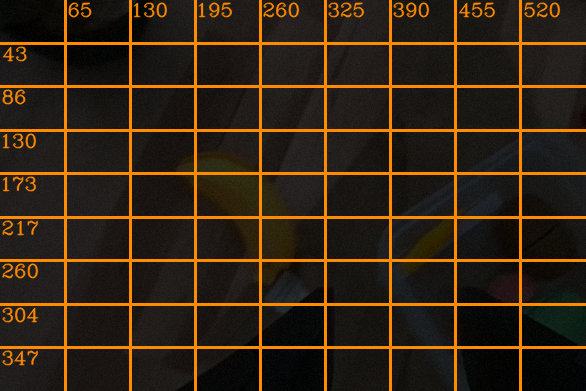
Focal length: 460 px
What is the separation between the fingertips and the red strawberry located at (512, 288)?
24.3 centimetres.
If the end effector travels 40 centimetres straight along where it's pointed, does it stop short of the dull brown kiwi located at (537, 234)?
No.
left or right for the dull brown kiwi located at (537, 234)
Right.
